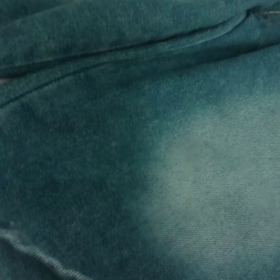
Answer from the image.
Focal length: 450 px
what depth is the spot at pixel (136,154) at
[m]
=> 0.232m
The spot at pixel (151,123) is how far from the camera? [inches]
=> 9.6in
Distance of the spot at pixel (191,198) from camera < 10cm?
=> nope
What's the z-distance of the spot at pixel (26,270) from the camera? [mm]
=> 184mm
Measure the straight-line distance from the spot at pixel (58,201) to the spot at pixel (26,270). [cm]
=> 3.3cm
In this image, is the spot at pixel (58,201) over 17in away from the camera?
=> nope
